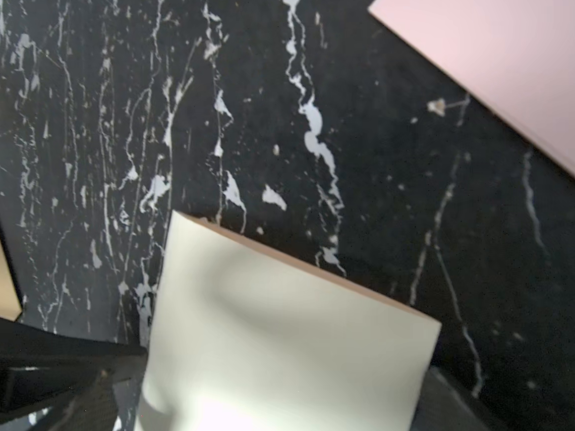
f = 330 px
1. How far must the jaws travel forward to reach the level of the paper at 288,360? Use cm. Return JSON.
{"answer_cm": 1.6}
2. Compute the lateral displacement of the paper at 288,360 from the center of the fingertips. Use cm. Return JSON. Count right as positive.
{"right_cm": 0.6}
